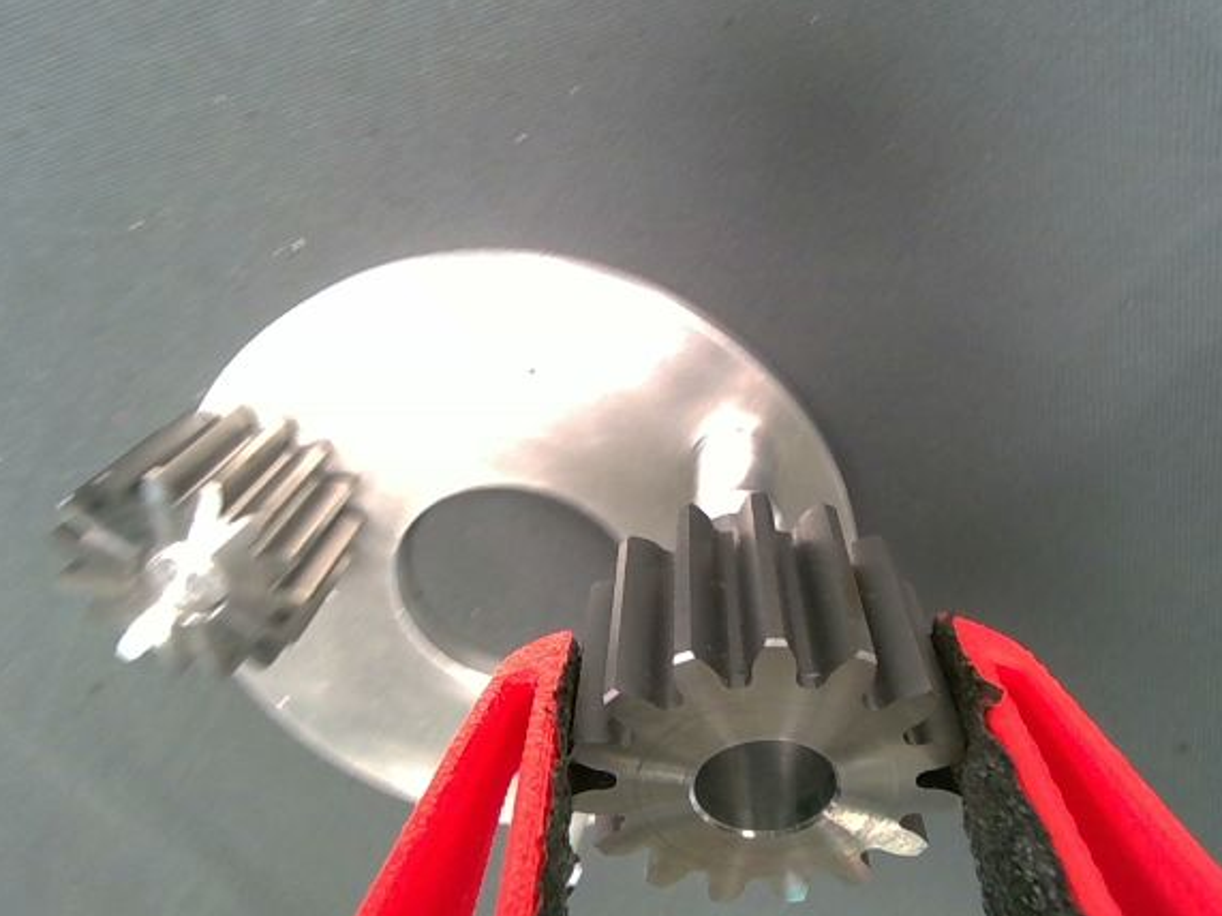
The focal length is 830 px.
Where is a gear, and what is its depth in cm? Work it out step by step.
Pixel: (208, 542)
Opposite edges: (142, 441), (292, 641)
Size in the image = √((292 - 142)² + (641 - 441)²) = 250 px
Real size ≈ 4.2 cm
Depth = focal length × real size / size in the image = 830 × 4.2 / 250 = 13.9 cm
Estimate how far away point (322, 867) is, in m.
0.219
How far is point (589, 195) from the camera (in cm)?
13.9
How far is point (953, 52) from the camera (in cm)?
12.8
